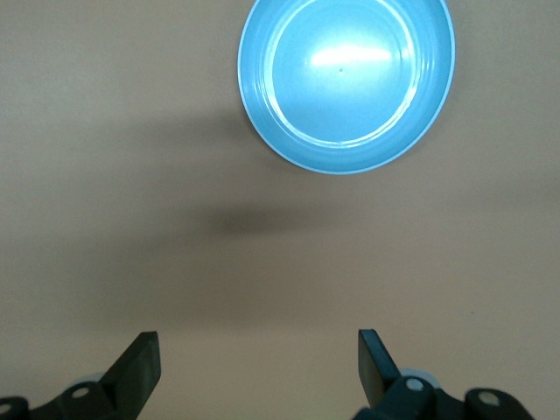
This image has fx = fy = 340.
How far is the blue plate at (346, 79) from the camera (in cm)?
31.3
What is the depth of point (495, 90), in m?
0.33
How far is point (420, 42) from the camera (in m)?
0.31
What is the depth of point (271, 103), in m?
0.34
